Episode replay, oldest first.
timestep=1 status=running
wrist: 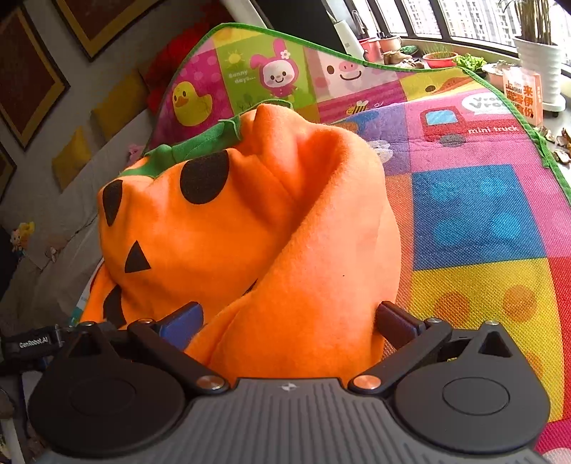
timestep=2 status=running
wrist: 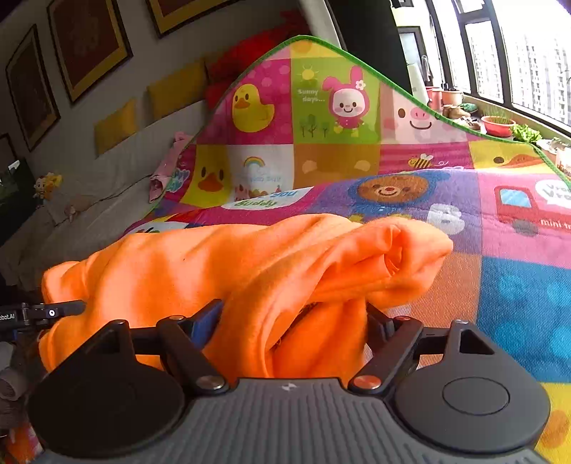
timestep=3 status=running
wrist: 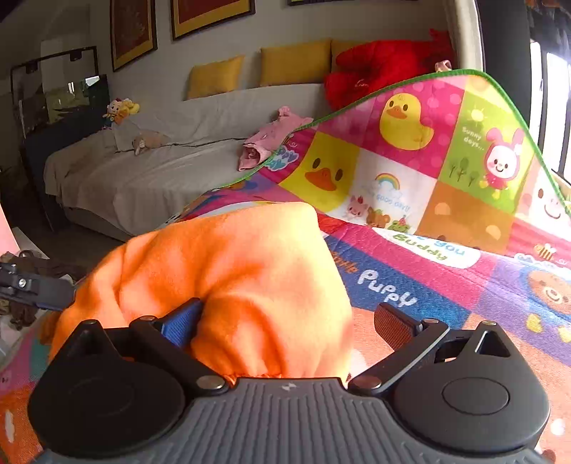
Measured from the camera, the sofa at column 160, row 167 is 1035 mm away.
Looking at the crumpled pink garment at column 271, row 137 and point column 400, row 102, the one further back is the crumpled pink garment at column 271, row 137.
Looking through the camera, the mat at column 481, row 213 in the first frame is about 156 mm away.
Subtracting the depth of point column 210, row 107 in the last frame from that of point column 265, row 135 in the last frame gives -397 mm.
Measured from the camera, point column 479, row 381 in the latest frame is 49 mm away.
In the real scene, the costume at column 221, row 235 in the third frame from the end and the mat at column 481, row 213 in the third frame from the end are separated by 194 mm, point to point.
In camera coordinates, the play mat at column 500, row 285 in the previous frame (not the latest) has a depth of 144 mm.
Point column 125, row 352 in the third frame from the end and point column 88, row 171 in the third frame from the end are 1608 mm apart.
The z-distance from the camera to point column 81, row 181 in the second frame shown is 1451 mm.
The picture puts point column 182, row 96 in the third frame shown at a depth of 1575 mm.
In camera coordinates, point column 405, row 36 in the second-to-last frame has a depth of 2435 mm.
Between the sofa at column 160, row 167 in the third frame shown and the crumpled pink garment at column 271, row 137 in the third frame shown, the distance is 510 mm.
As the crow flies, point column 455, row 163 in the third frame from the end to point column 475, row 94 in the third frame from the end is 194 mm.
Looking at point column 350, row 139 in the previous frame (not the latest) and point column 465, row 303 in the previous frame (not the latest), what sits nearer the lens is point column 465, row 303 in the previous frame (not the latest).
